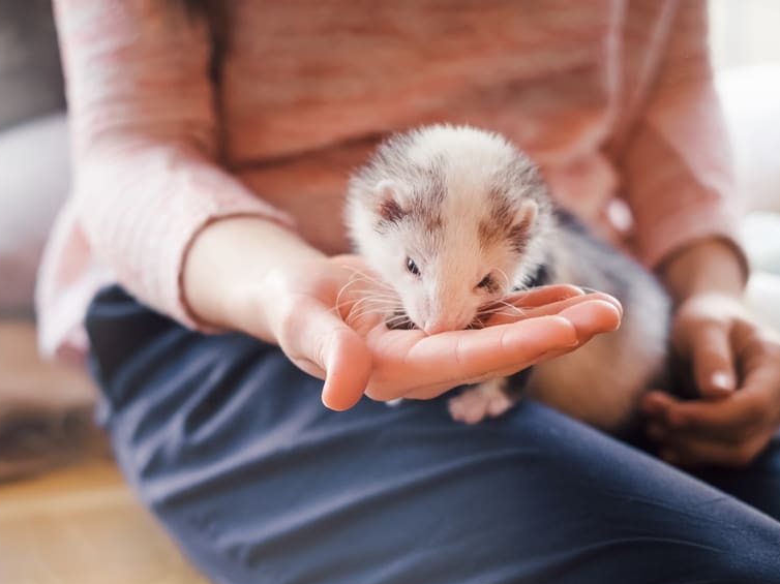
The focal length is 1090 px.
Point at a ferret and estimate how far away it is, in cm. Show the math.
Position in the image: (501, 249)
Opposite edges: (373, 153), (643, 392)
Span in pixels = sqrt((643 - 373)^2 + (392 - 153)^2) = 361 px
Actual span: about 18.0 cm
Depth = focal length * actual span / span in pixels = 1090 * 18.0 / 361 = 54.3 cm
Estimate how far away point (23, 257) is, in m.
0.840
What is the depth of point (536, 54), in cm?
64.5
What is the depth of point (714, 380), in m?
0.648
